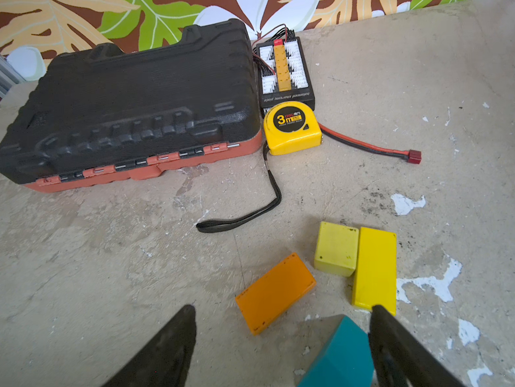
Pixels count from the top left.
Question: Left or right: which way does the yellow brick at [375, 267] travel to reach the orange brick at [276, 293] in this shot?
Options: right | left
Answer: left

Question: Along the image's horizontal axis, which side of the yellow cube at [337, 248] do the jaws fall on?
Options: left | right
Answer: left

Question: Which vertical direction in the image leads the gripper away from the teal wedge?
Options: up | down
Answer: up

Question: which direction should the gripper slide sideways so it gets closer to the teal wedge?
Options: left | right
Answer: right

Question: If someone slid the teal wedge over to the orange brick at [276, 293], would it travel up or down in the frame?
Options: up | down
Answer: up

Question: In screen terms, is the yellow cube at [337, 248] up or down from the teal wedge?
Options: up | down
Answer: up

Question: Down or up: in the picture, where is the teal wedge compared with the yellow brick at [375, 267]?
Options: down | up
Answer: down

